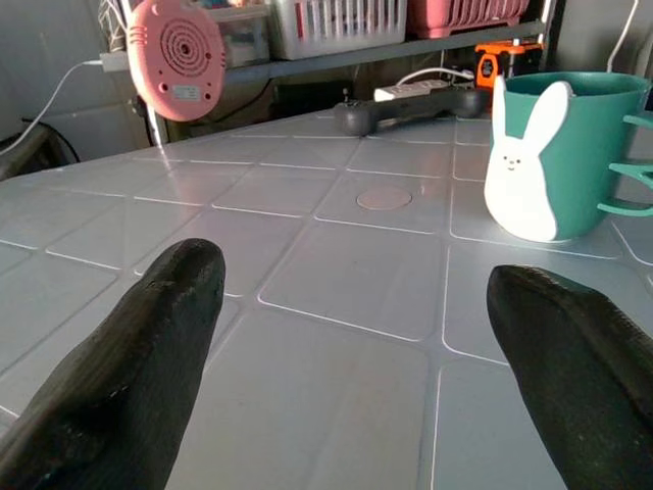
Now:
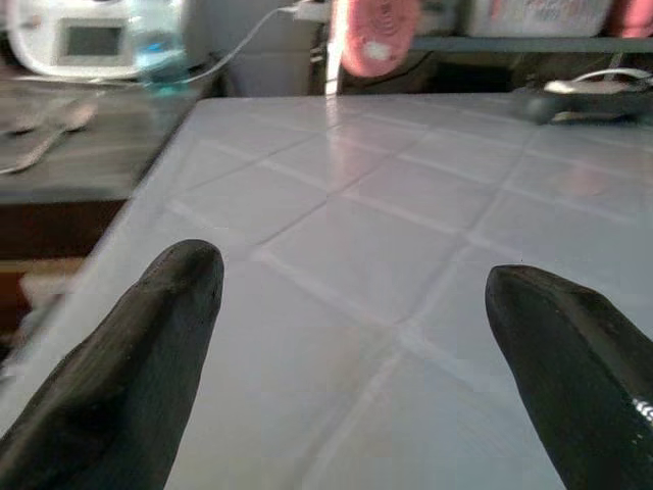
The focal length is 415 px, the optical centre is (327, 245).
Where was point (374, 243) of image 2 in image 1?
hidden
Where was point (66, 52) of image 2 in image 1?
out of view
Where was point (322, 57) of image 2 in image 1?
[137, 108]
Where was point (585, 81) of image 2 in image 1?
[405, 84]
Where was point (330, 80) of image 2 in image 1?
[154, 129]
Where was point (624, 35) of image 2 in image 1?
[431, 36]
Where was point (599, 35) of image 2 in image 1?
[409, 39]
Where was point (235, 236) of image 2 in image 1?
out of view
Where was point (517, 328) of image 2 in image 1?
on the gripper
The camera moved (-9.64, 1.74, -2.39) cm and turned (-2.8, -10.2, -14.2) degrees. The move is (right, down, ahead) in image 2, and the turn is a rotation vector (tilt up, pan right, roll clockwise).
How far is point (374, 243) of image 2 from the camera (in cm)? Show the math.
In image 1: hidden, so can't triangulate
Depth by eye ≈ 27.4 cm
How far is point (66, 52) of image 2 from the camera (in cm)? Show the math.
In image 1: out of view, so can't triangulate
Depth by eye ≈ 67.1 cm
